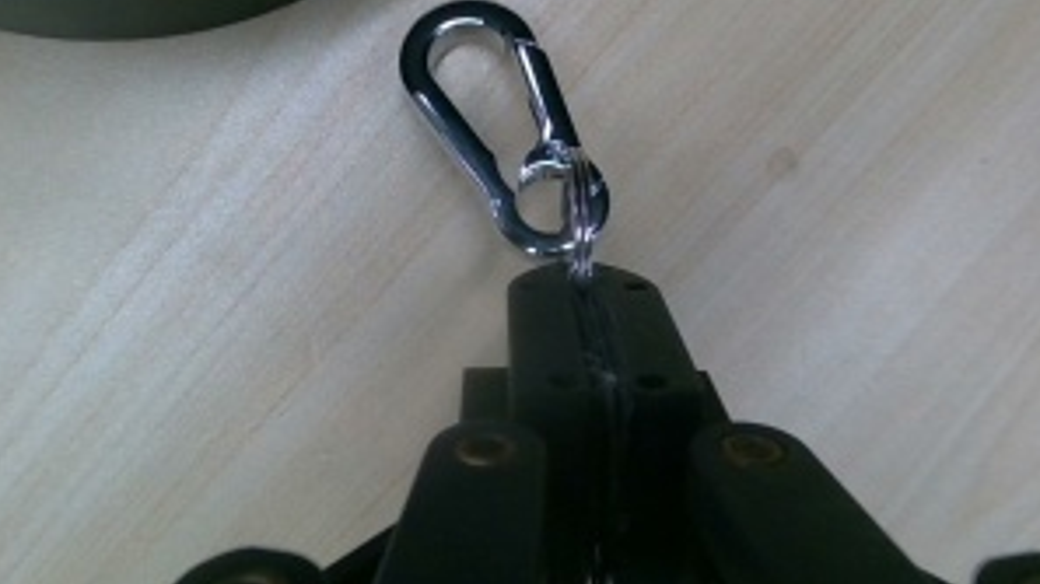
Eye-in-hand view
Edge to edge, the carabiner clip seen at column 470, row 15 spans 2.1 centimeters.
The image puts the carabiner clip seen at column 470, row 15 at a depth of 13.0 centimeters.
